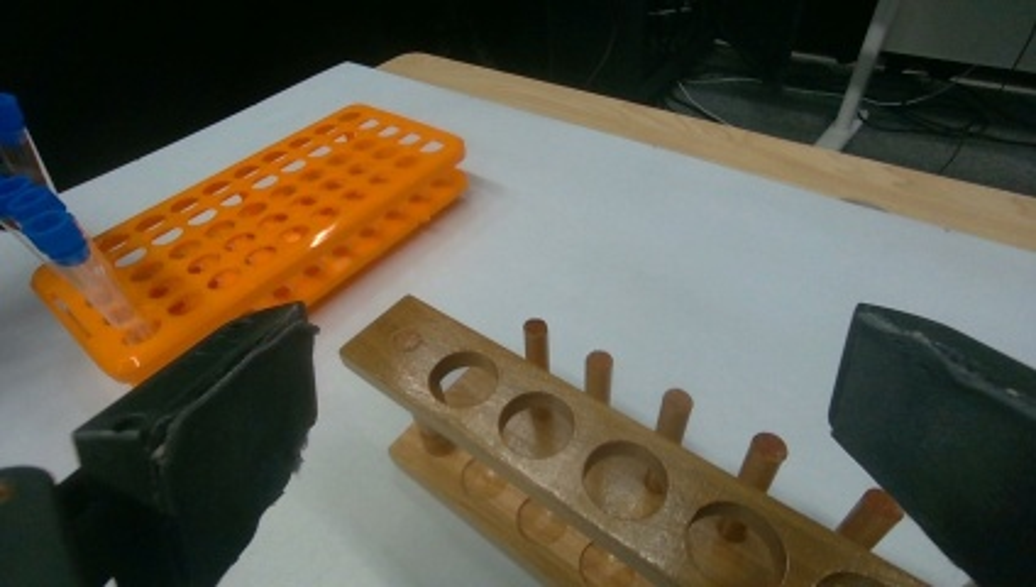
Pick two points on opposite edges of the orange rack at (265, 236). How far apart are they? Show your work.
Real size: about 24.0 cm
Opposite edges: (76, 337), (455, 140)
Size in the image = sqrt((455 - 76)^2 + (337 - 140)^2) = 427 px
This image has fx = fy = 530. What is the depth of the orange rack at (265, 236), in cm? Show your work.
Depth = focal length * real size / size in the image = 530 * 24.0 / 427 = 29.8 cm
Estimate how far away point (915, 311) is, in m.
0.283
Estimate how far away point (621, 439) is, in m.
0.153
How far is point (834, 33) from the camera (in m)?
1.848
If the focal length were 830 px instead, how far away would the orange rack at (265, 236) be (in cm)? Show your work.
Depth = focal length * real size / size in the image = 830 * 24.0 / 427 = 46.7 cm
